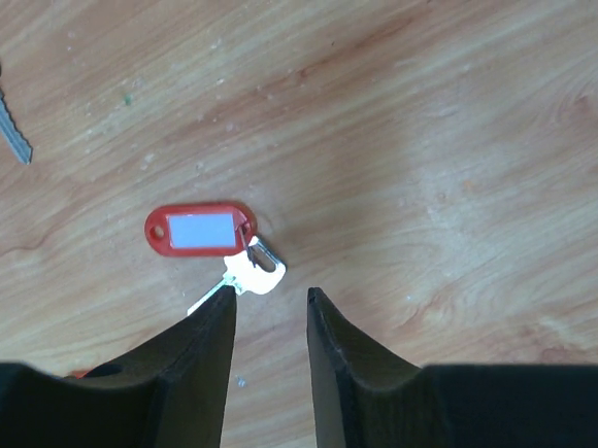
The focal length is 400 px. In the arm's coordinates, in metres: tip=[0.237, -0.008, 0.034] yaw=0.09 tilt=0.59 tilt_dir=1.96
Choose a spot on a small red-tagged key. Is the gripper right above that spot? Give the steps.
Small red-tagged key: at (204, 229)
Spot straight below the gripper: (282, 275)
Error right in the image ≈ -0.032 m
Error up in the image ≈ 0.019 m
Image right, in the arm's axes = (cos(yaw), sin(yaw)) = (cos(0.09), sin(0.09)) = (0.996, 0.090)
Image up, in the arm's axes = (-sin(yaw), cos(yaw)) = (-0.090, 0.996)
Move = error right × image right + error up × image up = -0.032 × (0.996, 0.090) + 0.019 × (-0.090, 0.996) = (-0.034, 0.016) m
Target = tip + move = (0.237, -0.008) + (-0.034, 0.016) = (0.203, 0.008) m
Distance to move = √((-0.034)² + 0.016²) = 0.038 m
Lined up (within 0.02 m)? 0.038 ≥ 0.02, so no
